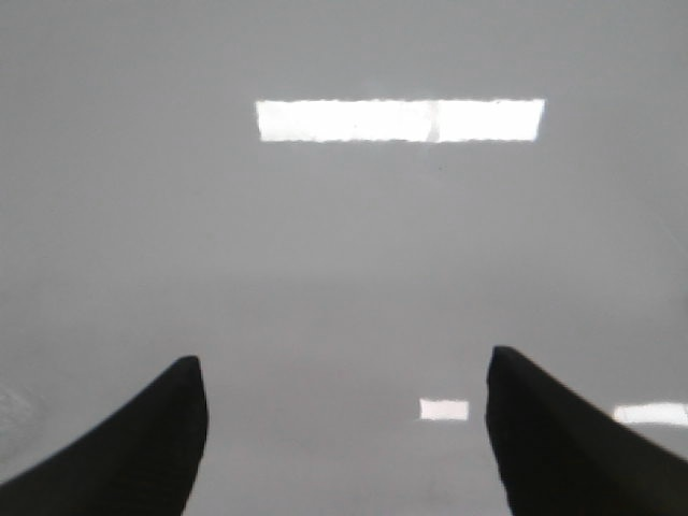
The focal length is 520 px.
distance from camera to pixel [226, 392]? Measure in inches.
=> 12.3 inches
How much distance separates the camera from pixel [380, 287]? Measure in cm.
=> 32.3 centimetres
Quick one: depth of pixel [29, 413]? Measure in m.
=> 0.309 metres
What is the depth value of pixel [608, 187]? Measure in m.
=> 0.335 metres
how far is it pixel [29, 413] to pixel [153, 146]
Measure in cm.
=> 17.4 centimetres
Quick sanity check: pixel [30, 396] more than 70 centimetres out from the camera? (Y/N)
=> N
